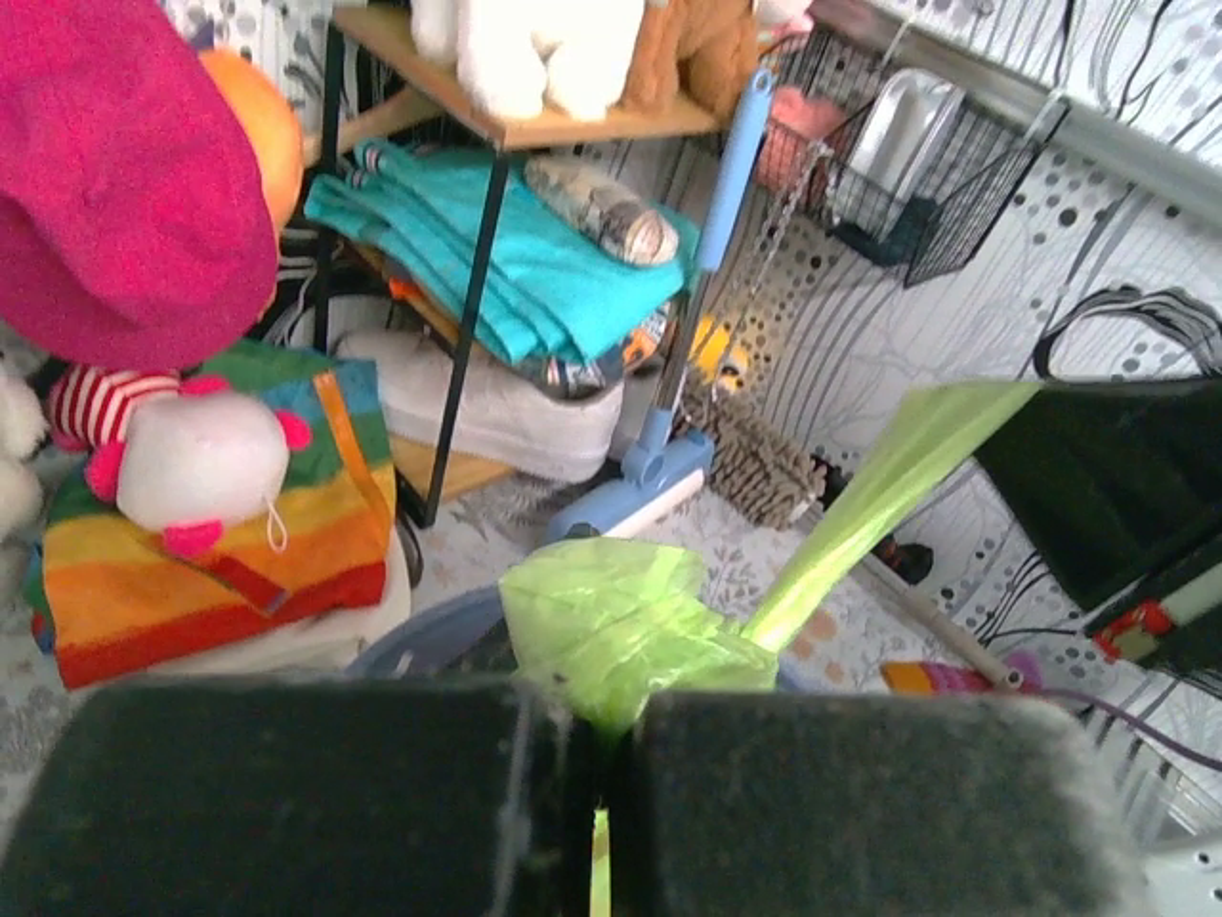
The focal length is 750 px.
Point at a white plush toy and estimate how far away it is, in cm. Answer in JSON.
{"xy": [524, 52], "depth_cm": 44.8}
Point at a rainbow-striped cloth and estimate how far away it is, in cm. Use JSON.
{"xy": [125, 610], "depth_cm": 49.5}
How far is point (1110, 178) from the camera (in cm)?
63.1
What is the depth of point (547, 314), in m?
0.54
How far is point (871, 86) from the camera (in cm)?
74.0
